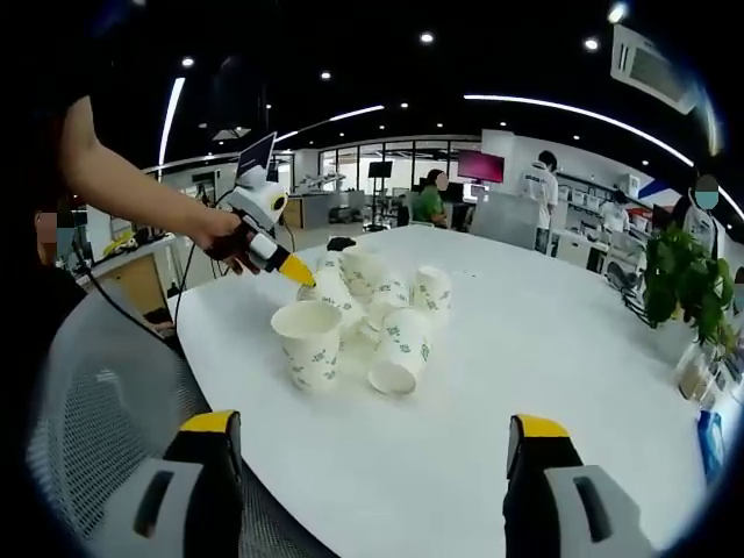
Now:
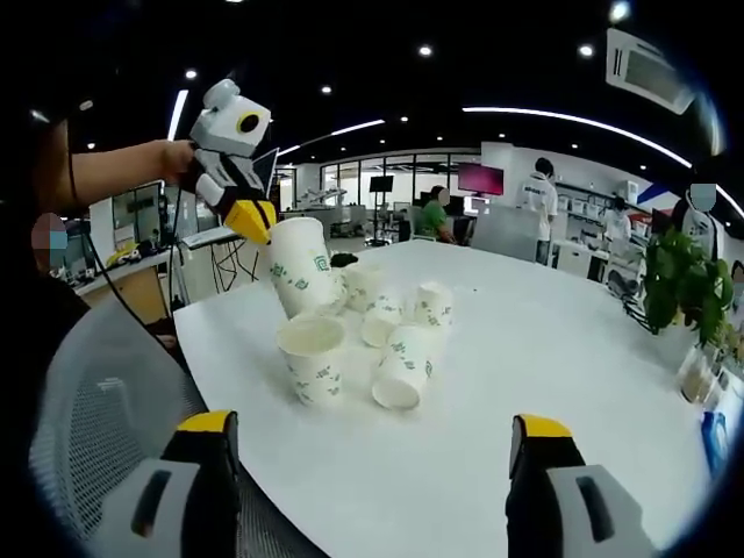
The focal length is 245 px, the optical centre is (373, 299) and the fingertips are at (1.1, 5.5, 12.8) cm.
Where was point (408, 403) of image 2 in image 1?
[404, 388]
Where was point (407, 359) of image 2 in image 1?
[402, 343]
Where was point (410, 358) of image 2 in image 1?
[405, 342]
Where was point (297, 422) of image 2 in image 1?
[292, 406]
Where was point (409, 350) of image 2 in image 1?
[404, 334]
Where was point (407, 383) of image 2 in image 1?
[404, 367]
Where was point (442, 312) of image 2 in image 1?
[440, 296]
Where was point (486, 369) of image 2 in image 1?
[483, 355]
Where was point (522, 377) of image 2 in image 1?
[519, 364]
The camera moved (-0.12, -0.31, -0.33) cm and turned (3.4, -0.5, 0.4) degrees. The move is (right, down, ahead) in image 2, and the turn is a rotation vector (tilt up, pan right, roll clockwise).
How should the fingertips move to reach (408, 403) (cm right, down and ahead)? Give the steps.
Same point in image 1: (404, 388)
Lens distortion: small
Corrected for the turn = (404, 388) rotated by (-3.4, 0.5, -0.4) degrees = (408, 405)
Disparity in y = 405 − 403 = 2 px, too small to triangulate
Estimated depth ≈ 24.4 cm
Right of the camera ≈ 3.8 cm
Down from the camera ≈ 11.2 cm
Offset = (right, down, depth) − fingertips = (3.8, 11.2, 24.4) − (1.1, 5.5, 12.8) = (2.7, 5.7, 11.6) cm
If I closed now, would that point be between the fingertips? no
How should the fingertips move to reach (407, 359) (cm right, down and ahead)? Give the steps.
Same point in image 1: (402, 343)
Lens distortion: small
Corrected for the turn = (402, 343) rotated by (-3.4, 0.5, -0.4) degrees = (405, 358)
Disparity in x = 405 − 407 = -2 px, too small to triangulate
Estimated depth ≈ 25.0 cm
Right of the camera ≈ 3.6 cm
Down from the camera ≈ 6.4 cm
Offset = (right, down, depth) − fingertips = (3.6, 6.4, 25.0) − (1.1, 5.5, 12.8) = (2.5, 0.9, 12.2) cm
If I closed now, would that point be between the fingertips? no
